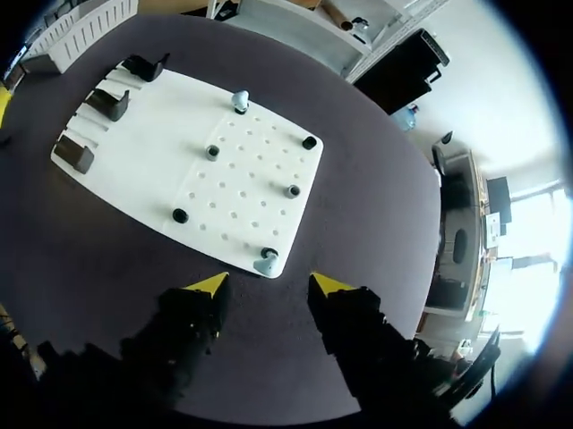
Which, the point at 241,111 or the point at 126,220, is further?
the point at 241,111

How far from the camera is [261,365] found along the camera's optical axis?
0.490 ft

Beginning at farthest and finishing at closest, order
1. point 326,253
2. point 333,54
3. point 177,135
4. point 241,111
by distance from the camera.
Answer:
1. point 333,54
2. point 326,253
3. point 241,111
4. point 177,135

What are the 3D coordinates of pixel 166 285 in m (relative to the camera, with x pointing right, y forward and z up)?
(-0.095, 0.135, -0.067)

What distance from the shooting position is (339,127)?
0.234 meters

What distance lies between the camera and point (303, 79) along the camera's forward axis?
22.8 cm

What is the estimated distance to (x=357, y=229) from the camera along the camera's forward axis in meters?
0.216

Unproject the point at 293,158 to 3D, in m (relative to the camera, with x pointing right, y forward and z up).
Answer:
(0.018, 0.189, 0.051)

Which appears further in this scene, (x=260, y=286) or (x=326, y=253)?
(x=326, y=253)

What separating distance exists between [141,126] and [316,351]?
1.015 feet

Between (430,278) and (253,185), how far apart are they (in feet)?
1.362

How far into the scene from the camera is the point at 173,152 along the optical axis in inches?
5.79

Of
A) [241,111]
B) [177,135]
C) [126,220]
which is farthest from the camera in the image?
[241,111]

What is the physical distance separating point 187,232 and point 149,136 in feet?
0.325

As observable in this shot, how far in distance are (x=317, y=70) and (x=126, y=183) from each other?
311mm

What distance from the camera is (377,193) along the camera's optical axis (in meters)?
0.240

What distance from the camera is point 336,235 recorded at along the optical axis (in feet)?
0.663

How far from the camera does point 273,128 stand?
0.186m

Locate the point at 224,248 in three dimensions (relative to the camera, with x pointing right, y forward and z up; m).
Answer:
(-0.043, 0.152, -0.033)

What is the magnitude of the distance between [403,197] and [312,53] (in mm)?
1520

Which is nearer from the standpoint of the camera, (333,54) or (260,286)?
(260,286)

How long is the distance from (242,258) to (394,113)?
1668mm

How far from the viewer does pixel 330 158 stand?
217 mm
